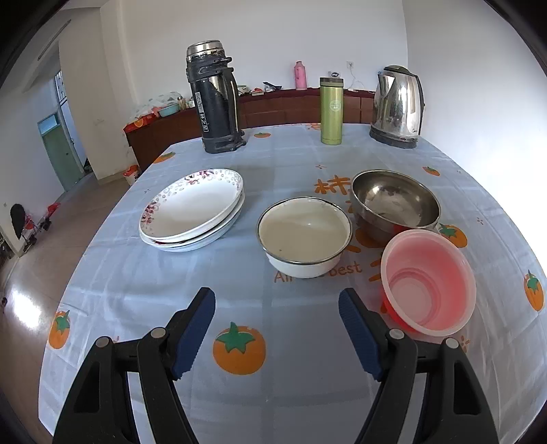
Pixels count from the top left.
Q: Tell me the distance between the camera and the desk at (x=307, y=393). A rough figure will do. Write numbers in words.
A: Fifteen centimetres
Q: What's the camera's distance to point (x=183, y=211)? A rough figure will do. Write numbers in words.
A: Thirty-four centimetres
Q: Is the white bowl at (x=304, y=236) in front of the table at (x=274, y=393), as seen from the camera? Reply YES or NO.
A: NO
